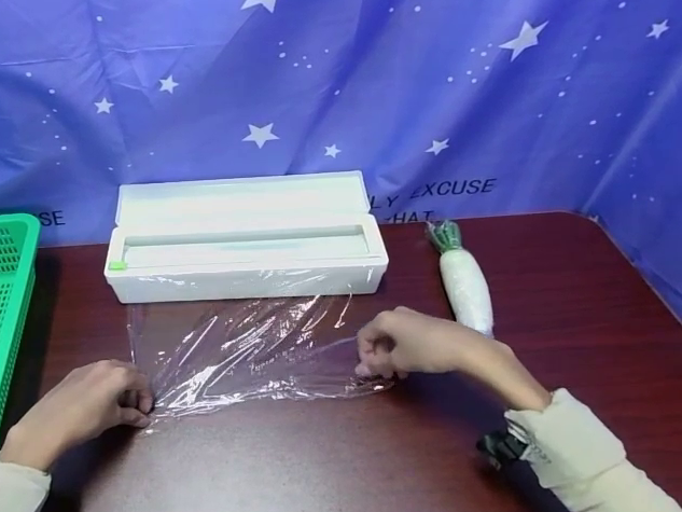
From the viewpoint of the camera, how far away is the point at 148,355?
1.849 ft

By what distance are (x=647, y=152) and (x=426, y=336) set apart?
0.422m

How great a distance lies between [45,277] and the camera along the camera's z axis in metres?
0.636

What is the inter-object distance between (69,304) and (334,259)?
35.8cm

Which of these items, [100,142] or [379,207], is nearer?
[100,142]

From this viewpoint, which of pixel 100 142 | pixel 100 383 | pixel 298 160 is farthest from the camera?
pixel 298 160

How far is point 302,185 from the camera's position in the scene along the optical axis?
0.689 m

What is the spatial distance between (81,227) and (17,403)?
11.29 inches

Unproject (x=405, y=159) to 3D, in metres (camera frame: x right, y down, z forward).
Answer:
(0.078, -0.136, 0.670)

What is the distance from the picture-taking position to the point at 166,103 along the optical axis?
1.714 feet

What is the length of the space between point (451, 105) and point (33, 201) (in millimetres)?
552

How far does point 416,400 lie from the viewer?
1.952 ft

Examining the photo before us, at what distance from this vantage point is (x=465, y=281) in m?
0.667

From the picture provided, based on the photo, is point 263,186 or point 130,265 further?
point 263,186

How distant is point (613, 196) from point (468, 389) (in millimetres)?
369

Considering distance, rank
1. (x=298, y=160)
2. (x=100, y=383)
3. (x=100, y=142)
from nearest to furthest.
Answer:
(x=100, y=383) → (x=100, y=142) → (x=298, y=160)

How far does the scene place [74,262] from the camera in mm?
654

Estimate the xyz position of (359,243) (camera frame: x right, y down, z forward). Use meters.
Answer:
(0.020, -0.018, 0.644)

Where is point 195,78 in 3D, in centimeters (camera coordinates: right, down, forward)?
(-15.1, -21.1, 50.5)

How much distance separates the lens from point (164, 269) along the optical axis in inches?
22.91

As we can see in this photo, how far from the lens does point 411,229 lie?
30.75 inches

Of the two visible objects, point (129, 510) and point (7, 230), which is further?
point (7, 230)

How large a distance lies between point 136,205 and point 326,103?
29.0cm
